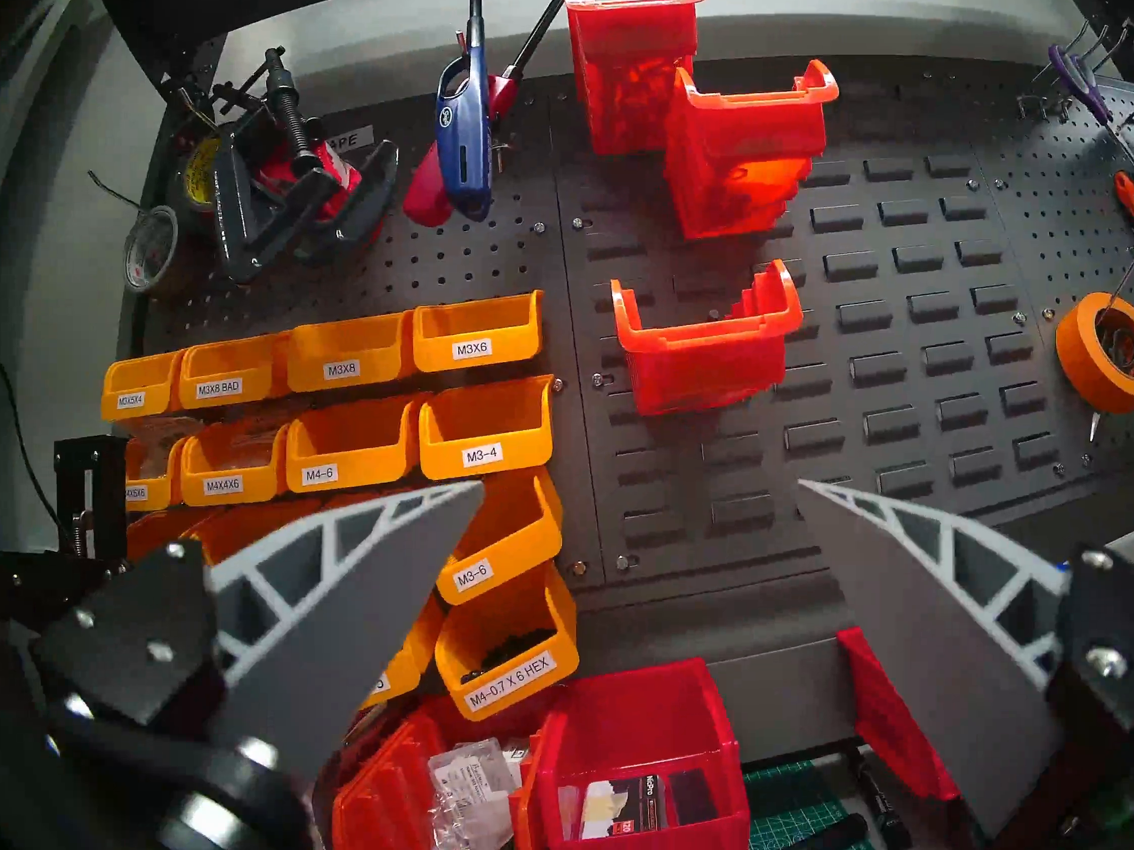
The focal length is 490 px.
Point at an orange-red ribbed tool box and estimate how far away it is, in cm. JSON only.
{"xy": [693, 367], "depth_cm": 27.7}
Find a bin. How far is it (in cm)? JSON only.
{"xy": [738, 155], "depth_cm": 32.3}
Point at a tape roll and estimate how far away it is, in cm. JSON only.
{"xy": [1119, 381], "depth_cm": 37.0}
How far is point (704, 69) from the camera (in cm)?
50.2
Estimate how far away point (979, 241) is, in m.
0.462
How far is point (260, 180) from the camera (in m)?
0.341
